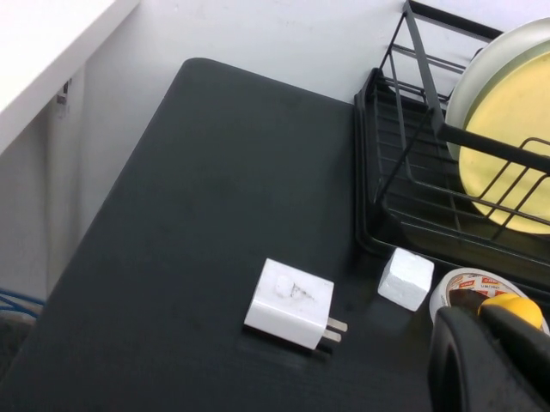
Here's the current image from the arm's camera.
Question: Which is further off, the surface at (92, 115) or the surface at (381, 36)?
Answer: surface at (92, 115)

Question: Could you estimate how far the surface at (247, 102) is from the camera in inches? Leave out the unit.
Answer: 23.9

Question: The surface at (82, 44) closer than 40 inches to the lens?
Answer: yes

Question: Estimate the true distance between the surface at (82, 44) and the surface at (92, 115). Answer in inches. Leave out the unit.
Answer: 11.3

